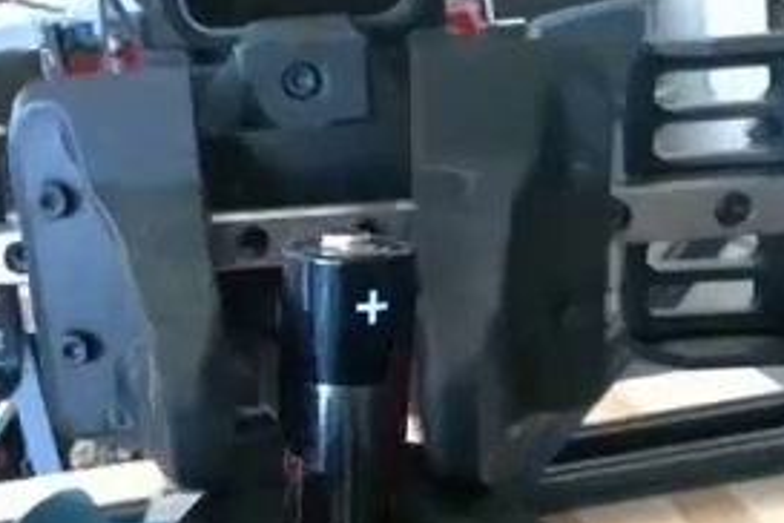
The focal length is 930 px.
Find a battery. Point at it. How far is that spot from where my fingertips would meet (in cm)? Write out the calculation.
Where the fingertips would meet: at (351, 492), depth ≈ 11.0 cm
Battery: at (351, 280), depth ≈ 9.0 cm
Ahead = object depth - fingertip depth = 9.0 - 11.0 = -2.0 cm
Right of the fingertips ≈ -0.2 cm
Down from the fingertips ≈ -2.4 cm
Straight-line distance = √(ahead² + right² + down²) = √((-2.0)² + (-0.2)² + (-2.4)²) = 3.1 cm
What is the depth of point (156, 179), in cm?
12.9
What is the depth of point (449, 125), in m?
0.129
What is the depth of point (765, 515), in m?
0.506
